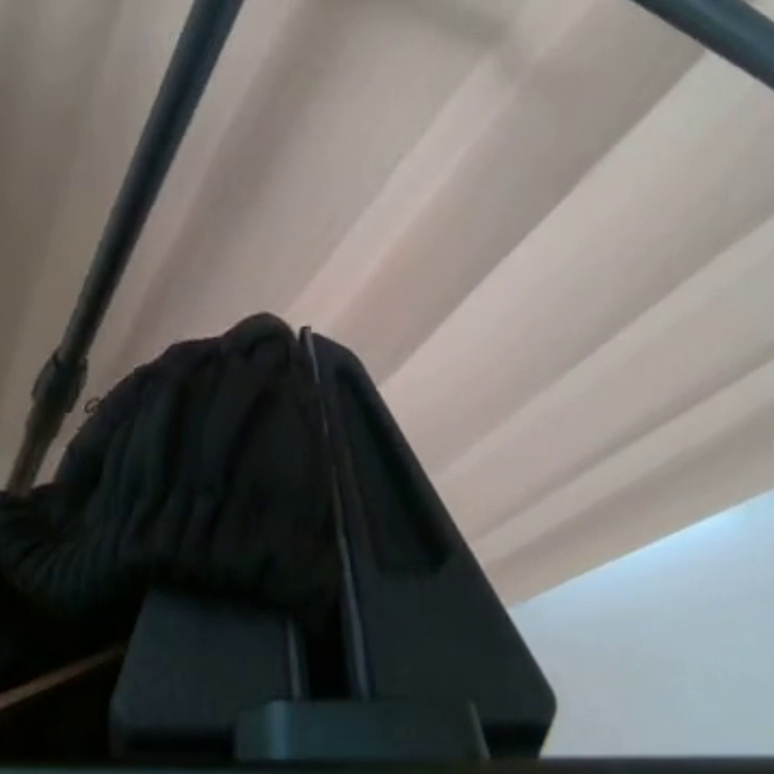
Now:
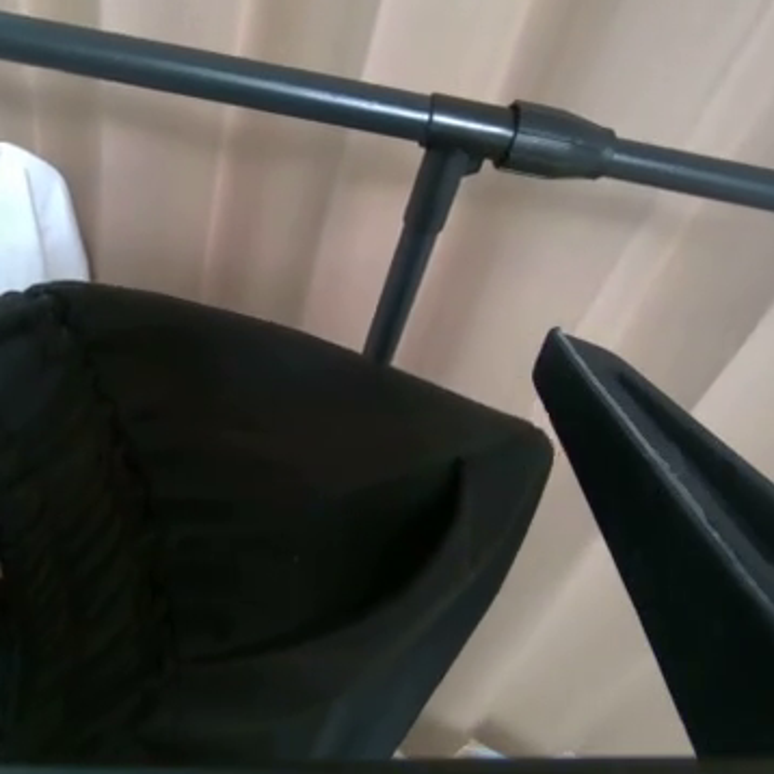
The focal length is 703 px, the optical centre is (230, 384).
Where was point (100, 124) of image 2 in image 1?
out of view
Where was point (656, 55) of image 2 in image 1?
out of view
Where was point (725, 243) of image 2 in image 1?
[569, 90]
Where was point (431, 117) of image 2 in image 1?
out of view
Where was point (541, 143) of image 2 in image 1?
out of view
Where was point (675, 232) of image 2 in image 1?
[526, 66]
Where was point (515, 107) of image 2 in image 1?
out of view
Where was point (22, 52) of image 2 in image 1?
out of view
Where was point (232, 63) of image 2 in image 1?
out of view
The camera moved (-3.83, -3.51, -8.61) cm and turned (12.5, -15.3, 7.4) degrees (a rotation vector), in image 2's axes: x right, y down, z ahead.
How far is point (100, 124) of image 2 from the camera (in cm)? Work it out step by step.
Same point in image 1: out of view, so can't triangulate
Estimated depth ≈ 54.9 cm
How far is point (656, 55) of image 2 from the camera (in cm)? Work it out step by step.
Same point in image 1: out of view, so can't triangulate
Estimated depth ≈ 48.4 cm
